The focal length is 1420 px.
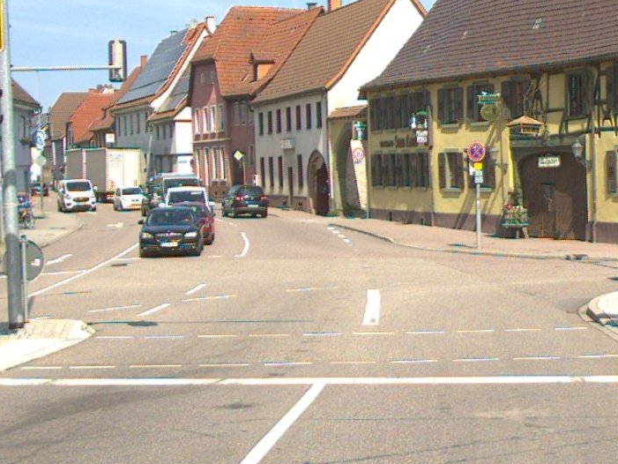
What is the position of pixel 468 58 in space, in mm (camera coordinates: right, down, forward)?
(6469, -6760, 57782)

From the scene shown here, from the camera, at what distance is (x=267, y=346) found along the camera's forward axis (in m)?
18.4

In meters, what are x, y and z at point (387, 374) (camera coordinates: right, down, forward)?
(0.81, 1.40, 14.73)

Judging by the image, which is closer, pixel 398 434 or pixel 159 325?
pixel 398 434

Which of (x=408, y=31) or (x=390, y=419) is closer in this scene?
(x=390, y=419)

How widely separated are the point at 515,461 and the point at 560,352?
25.4ft

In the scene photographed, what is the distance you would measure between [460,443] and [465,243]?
40.4 metres

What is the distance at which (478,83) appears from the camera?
56252 mm

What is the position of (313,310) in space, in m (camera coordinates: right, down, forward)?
(0.09, 1.30, 25.31)

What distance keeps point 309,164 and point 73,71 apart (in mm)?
40432

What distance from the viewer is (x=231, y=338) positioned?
19858 millimetres

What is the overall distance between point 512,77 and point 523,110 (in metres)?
1.30

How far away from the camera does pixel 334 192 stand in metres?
73.5

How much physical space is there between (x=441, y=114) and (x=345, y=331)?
3872cm

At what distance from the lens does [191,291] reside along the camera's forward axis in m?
31.5

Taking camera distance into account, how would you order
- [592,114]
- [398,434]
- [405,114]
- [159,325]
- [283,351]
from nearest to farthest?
[398,434]
[283,351]
[159,325]
[592,114]
[405,114]

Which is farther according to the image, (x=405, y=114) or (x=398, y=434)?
(x=405, y=114)

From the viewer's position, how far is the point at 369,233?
193ft

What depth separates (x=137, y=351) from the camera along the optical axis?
17.9m

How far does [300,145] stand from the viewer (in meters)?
79.4

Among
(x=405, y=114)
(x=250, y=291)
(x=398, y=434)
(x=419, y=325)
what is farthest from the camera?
(x=405, y=114)

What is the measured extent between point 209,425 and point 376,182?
5665cm

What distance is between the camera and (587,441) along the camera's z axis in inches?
387
